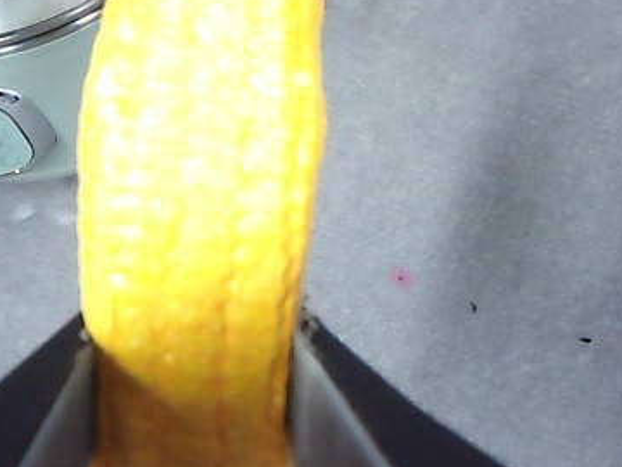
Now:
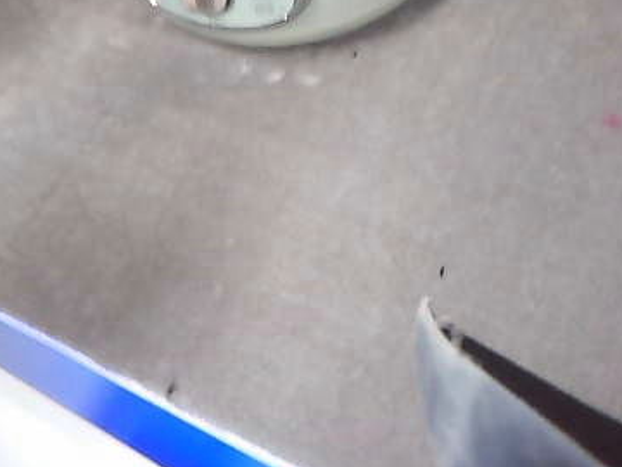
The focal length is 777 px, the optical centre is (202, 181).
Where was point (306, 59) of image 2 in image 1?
[61, 191]
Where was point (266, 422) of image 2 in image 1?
out of view
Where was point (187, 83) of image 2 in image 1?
out of view
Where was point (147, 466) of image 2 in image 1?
out of view
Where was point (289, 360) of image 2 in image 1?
out of view
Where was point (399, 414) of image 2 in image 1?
out of view
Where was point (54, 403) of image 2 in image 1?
out of view
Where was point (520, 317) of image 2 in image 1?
out of view
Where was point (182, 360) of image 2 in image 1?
out of view
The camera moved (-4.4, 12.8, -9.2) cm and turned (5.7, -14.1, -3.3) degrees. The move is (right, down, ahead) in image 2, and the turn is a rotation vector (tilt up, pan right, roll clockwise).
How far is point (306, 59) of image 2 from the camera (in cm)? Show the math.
Same point in image 1: (61, 191)
Lens distortion: small
Without the rotation = (61, 191) rotated by (-5.7, 14.1, 3.3) degrees = (251, 266)
Shift in y = 266 - 59 = 207 px
Pixels from centre = 266 - 181 = 85 px
Depth = (focal length · move down - pixels from centre · move ahead) / shift = (777 · 12.8 - 85 · (-9.2)) / 207 = (9945.6 - (-782)) / 207 = 10727.6 / 207 = 51.8 cm
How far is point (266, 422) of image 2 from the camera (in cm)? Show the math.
Same point in image 1: out of view, so can't triangulate
Depth ≈ 40.9 cm
